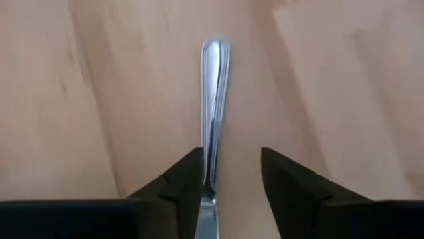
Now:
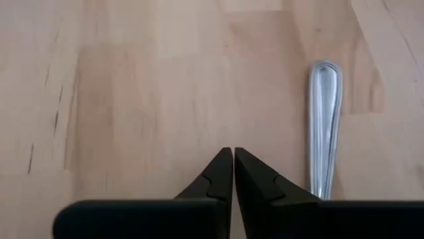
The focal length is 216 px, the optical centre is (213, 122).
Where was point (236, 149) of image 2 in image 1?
on the gripper
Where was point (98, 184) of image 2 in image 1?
[119, 96]
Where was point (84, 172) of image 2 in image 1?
[108, 90]
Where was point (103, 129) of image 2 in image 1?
[112, 59]
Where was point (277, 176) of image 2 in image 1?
on the gripper
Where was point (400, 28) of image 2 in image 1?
out of view
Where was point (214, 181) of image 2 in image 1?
on the gripper
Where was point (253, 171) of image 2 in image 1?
on the gripper
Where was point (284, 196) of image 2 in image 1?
on the gripper
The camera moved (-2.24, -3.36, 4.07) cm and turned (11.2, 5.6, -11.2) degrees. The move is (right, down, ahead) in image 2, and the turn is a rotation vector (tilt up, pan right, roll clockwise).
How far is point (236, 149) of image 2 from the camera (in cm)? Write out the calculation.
Same point in image 1: it moves with the camera, so can't triangulate
Estimated depth ≈ 10.4 cm
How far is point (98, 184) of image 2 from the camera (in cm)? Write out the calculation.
Same point in image 1: (119, 96)
Lens distortion: small
Corrected for the turn = (119, 96) rotated by (-11.2, -5.6, 11.2) degrees = (97, 117)
Shift in y = 117 - 184 = -67 px
Pixels from centre = 117 - 122 = -5 px
Depth = (focal length * move down - pixels from centre * move ahead) / shift = (216 * (-3.36) - (-5) * 4.07) / (-67) = (-725.76 - (-20.35)) / (-67) = -705.41 / (-67) = 10.5 cm
